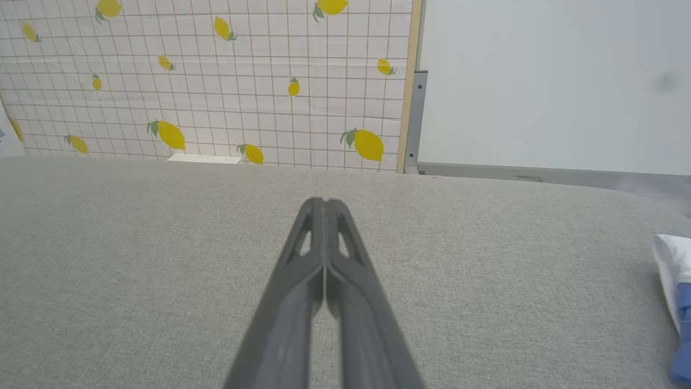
What's the depth to the white board located at 600,36 (m)?
0.960 meters or so.
What's the distance from my viewpoint to pixel 138,107 (m)?
Looks like 1.006 meters.
How far is pixel 489,170 from me, looking through this camera (m)?
1.166 meters or so.
